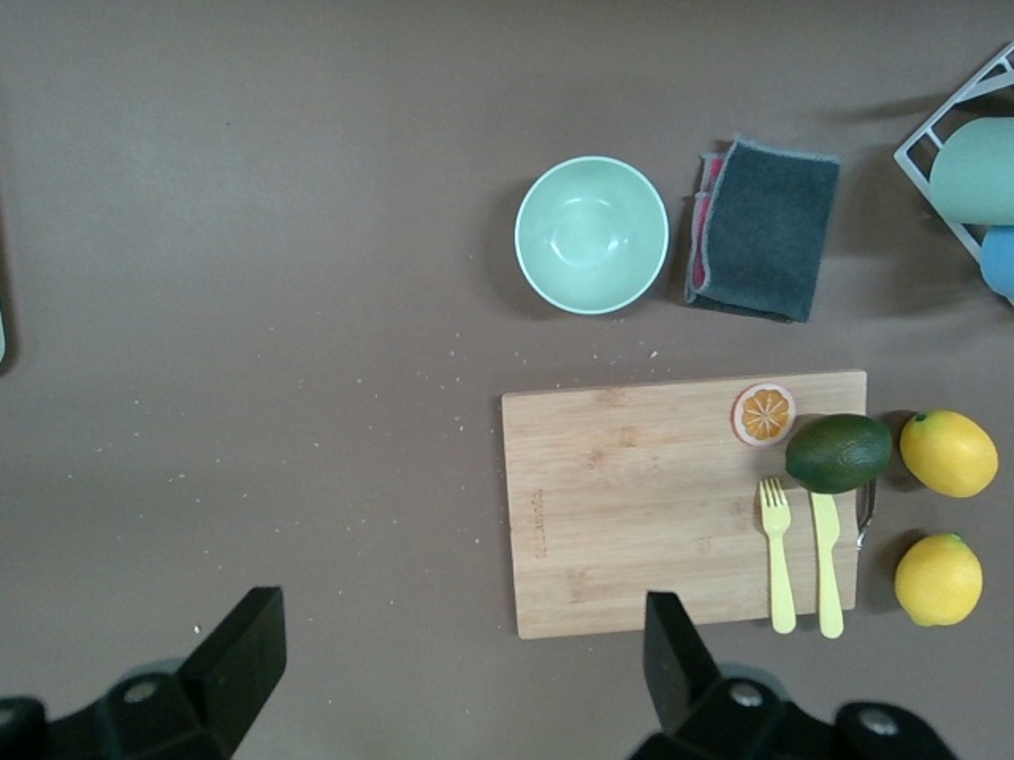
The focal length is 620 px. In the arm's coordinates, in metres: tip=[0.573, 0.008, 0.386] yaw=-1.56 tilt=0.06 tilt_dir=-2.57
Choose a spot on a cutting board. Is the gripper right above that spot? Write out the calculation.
Cutting board: at (631, 478)
Going straight down, the gripper lands at: (481, 378)
Gap right in the picture ~ 0.134 m
Gap up in the picture ~ -0.093 m
Picture right, in the arm's axes = (cos(yaw), sin(yaw)) = (cos(-1.56), sin(-1.56)) = (0.011, -1.000)
Picture up, in the arm's axes = (-sin(yaw), cos(yaw)) = (1.000, 0.011)
Move = gap right * picture right + gap up * picture up = 0.134 * (0.011, -1.000) + (-0.093) * (1.000, 0.011) = (-0.092, -0.135) m
New position = tip + move = (0.573, 0.008) + (-0.092, -0.135) = (0.481, -0.127) m
Distance to move = sqrt((-0.092)**2 + (-0.135)**2) = 0.163 m
Lined up (within 0.02 m)? 0.163 >= 0.02, so no
